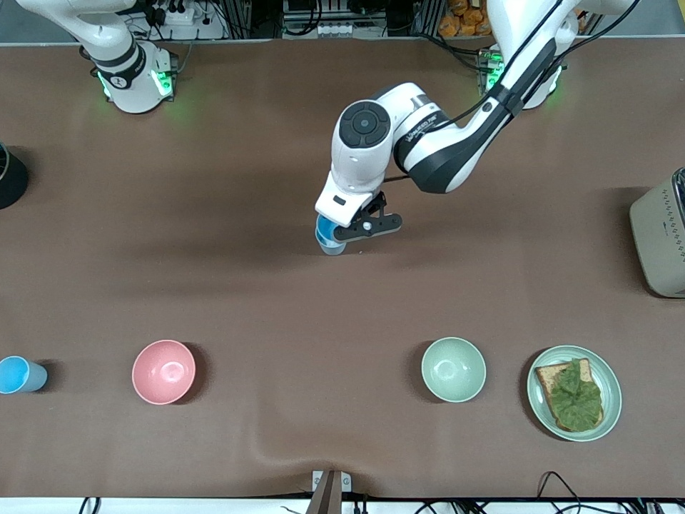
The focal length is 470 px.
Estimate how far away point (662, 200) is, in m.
1.02
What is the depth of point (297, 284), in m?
1.10
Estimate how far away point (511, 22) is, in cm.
60.3
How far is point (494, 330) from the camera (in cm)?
105.6
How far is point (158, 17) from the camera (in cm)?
226.3
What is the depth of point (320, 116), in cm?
125.0
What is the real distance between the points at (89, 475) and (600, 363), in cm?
110.2
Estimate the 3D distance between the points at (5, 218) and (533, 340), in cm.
130.5
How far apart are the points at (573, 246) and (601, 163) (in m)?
0.26
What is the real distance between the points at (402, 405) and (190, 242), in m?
0.62
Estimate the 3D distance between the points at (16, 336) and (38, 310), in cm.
7.2
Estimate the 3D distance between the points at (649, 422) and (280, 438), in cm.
77.2
